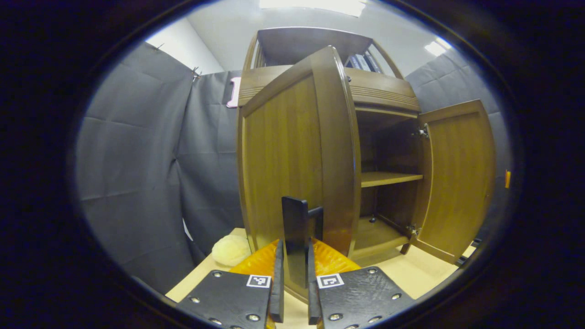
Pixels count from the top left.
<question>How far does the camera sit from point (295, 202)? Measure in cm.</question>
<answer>12.1 cm.</answer>
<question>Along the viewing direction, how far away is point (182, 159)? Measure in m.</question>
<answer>0.811 m.</answer>
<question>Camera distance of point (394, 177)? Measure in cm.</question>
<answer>38.9 cm.</answer>
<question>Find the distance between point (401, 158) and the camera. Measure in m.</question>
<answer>0.471 m.</answer>
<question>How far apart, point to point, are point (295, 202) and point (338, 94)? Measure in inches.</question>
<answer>4.9 in.</answer>
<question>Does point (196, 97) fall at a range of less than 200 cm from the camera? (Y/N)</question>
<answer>Y.</answer>
